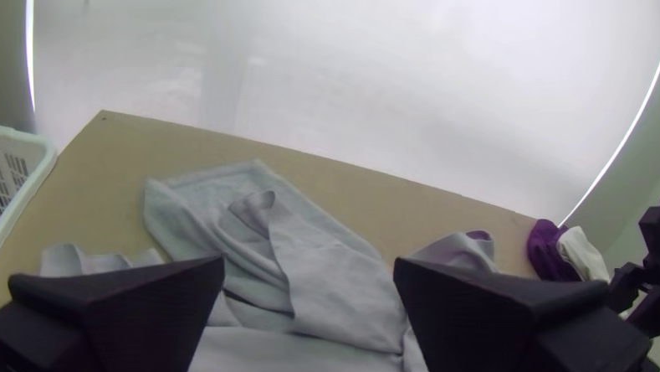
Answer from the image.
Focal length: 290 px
Input: Estimate the extra distance from the camera to pixel (310, 123) compared with pixel (362, 208). In centimetres, please.
Output: ~15.4 centimetres
Input: Estimate the extra distance from the camera to pixel (435, 178) compared with pixel (84, 69). In centimetres, please.
Output: ~28.0 centimetres
Input: Estimate the extra distance from the camera to pixel (537, 88) compared with pixel (250, 43). In centimetres, please.
Output: ~8.3 centimetres
Input: Estimate the distance from the camera to pixel (181, 88). In centimetres, please.
Output: ~50.4 centimetres
Input: How far is pixel (84, 69) to pixel (537, 88) in centimetres?
Output: ~106.9 centimetres
Input: What distance is there between pixel (362, 208) and pixel (435, 178) in centimetres?
Output: ~35.4 centimetres
